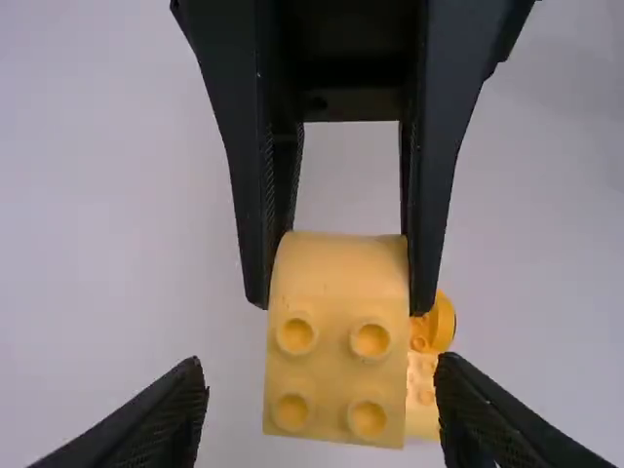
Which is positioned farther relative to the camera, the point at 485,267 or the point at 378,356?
the point at 485,267

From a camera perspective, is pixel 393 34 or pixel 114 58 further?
pixel 114 58

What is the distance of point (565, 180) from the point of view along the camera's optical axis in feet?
1.085

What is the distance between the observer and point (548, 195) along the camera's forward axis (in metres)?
0.323

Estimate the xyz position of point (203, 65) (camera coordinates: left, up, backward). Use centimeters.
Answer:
(2.6, 3.8, -8.3)

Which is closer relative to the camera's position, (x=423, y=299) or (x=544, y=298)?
(x=423, y=299)

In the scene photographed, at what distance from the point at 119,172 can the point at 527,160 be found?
1.129ft

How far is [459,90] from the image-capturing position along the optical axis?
0.078 metres

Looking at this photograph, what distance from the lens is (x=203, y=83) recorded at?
0.335m

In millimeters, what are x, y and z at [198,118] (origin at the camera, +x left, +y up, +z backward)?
(103, 101, -320)

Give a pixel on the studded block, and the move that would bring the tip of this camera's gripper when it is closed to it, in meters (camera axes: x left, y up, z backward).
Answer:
(336, 375), offset (-0.003, 0.004, 0.011)

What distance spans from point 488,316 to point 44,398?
30.2 centimetres

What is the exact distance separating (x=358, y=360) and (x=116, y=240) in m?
0.249

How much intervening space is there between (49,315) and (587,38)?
55.7 centimetres

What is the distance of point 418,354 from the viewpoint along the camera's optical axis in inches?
8.89

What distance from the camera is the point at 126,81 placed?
32.9 cm

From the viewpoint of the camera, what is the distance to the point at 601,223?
0.318 m

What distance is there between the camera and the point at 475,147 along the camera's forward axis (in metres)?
0.335
